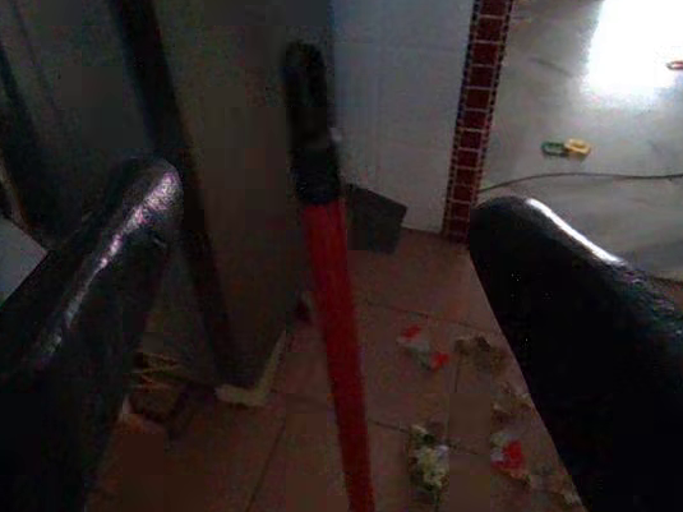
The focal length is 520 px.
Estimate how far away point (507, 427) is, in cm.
92.9
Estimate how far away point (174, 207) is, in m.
0.10
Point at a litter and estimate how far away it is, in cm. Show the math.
Location: (429, 459)
Edge pixels: (409, 462), (448, 462)
Apparent size = 448 - 409 = 39 px
Real size ≈ 6.6 cm
Depth = focal length * real size / apparent size = 520 * 6.6 / 39 = 88.0 cm
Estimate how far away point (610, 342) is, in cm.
6.5
